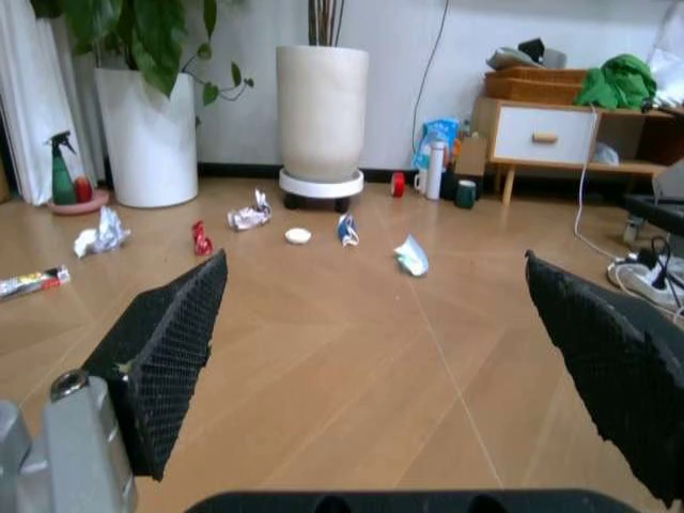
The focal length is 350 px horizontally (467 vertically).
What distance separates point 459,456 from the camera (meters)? around 0.57 meters
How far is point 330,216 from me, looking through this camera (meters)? around 1.49 meters
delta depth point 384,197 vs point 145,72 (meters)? around 0.51 meters
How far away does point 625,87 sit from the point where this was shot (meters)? around 1.66 meters
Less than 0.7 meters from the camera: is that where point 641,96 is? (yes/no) no
